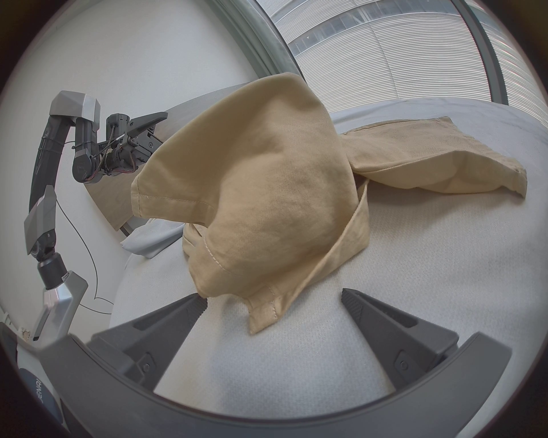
**Question:** i need the depth for pixel [372, 151]
Report lengths in centimetres.
**Answer:** 10.0 centimeters.

**Question:** i need the depth for pixel [380, 194]
Report lengths in centimetres.
**Answer:** 11.1 centimeters.

**Question:** i need the depth for pixel [238, 354]
Report lengths in centimetres.
**Answer:** 6.5 centimeters.

